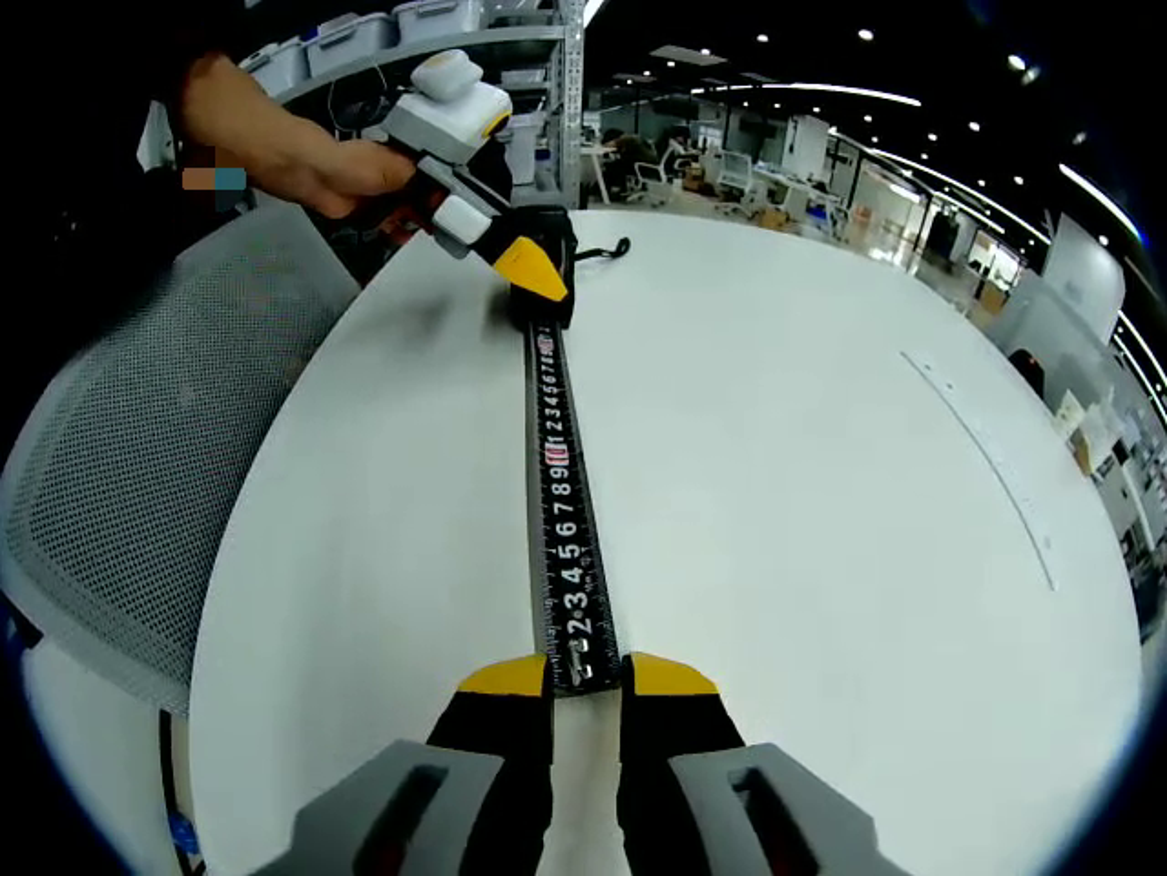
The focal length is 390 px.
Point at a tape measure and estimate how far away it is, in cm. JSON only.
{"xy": [577, 630], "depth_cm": 11.4}
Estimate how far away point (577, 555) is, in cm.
13.7
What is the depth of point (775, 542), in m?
0.158
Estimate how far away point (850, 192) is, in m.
3.060
